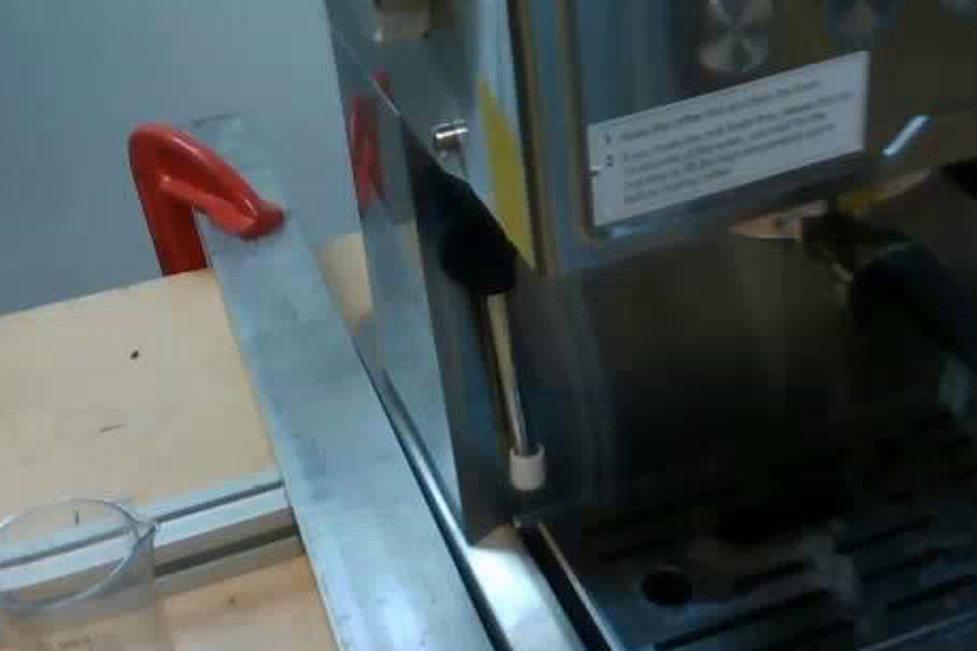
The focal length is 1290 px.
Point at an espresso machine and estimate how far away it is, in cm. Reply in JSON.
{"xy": [752, 120], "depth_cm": 29.8}
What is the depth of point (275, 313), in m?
0.641
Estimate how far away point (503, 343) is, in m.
0.437
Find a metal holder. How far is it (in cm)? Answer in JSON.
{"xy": [833, 239], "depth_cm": 34.9}
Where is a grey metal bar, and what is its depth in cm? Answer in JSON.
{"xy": [379, 566], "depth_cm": 48.9}
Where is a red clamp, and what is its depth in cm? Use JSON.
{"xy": [199, 194], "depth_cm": 73.5}
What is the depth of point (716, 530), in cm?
47.8
